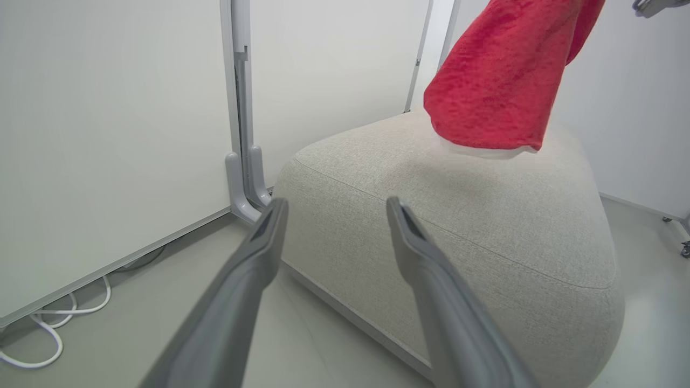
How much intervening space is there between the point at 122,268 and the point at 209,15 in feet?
2.055

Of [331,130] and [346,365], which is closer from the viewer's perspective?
[346,365]

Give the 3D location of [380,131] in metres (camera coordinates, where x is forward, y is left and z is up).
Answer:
(0.596, -0.082, 0.123)

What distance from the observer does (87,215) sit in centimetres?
47.6

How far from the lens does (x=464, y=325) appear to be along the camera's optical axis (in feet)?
0.169

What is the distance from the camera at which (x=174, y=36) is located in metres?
0.494

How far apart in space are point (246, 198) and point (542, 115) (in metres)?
0.763

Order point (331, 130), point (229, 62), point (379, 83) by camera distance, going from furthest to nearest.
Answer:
point (379, 83) > point (331, 130) > point (229, 62)

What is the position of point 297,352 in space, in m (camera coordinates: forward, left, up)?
(0.507, 0.091, -0.327)

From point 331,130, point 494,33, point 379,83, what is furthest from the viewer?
point 379,83

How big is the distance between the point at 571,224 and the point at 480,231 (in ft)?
0.427

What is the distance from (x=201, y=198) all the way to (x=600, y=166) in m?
1.518

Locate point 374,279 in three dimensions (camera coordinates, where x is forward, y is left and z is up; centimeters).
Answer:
(40.1, -4.6, -14.4)

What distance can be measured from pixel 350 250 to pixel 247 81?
1.675ft

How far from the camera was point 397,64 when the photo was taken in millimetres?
1276

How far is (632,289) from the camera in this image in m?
0.730

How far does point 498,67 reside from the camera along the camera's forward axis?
29.8 centimetres

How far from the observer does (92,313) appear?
518 millimetres

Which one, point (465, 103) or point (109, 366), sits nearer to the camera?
point (465, 103)

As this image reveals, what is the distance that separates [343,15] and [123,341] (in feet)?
3.369

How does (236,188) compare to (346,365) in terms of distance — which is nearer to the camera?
(346,365)

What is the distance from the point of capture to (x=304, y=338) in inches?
20.95

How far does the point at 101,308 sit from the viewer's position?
53.2cm
